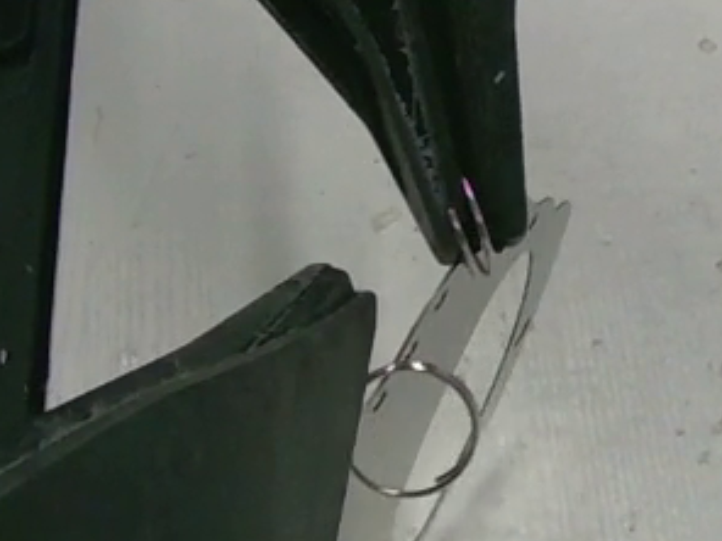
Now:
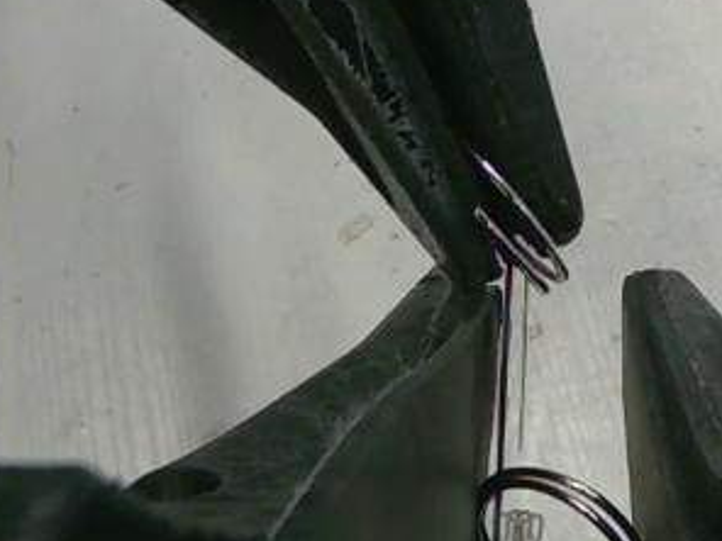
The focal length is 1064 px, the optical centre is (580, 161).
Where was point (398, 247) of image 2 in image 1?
[416, 239]
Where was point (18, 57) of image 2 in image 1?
[114, 33]
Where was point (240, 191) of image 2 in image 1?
[290, 173]
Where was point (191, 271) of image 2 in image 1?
[240, 237]
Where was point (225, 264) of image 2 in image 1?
[270, 234]
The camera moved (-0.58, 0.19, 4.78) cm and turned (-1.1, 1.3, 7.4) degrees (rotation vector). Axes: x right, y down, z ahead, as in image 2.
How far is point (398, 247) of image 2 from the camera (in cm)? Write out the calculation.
In image 1: (416, 239)
Lens distortion: small
Corrected for the turn = (416, 239) rotated by (1.1, -1.3, -7.4) degrees = (402, 241)
Disparity in y = 241 − 247 = -6 px, too small to triangulate
Estimated depth ≈ 31.7 cm
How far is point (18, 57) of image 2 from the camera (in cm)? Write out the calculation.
In image 1: (114, 33)
Lens distortion: small
Corrected for the turn = (114, 33) rotated by (1.1, -1.3, -7.4) degrees = (70, 74)
Disparity in x = 70 − 18 = 52 px
Pixels from centre = 70 − 580 = -510 px
Depth = (focal length × move right − pixels from centre × move ahead) ÷ disparity = (1064 × (-0.58) − (-510) × 4.78) ÷ 52 = (-617.12 − (-2437.8)) ÷ 52 = 1820.68 ÷ 52 = 35.0 cm
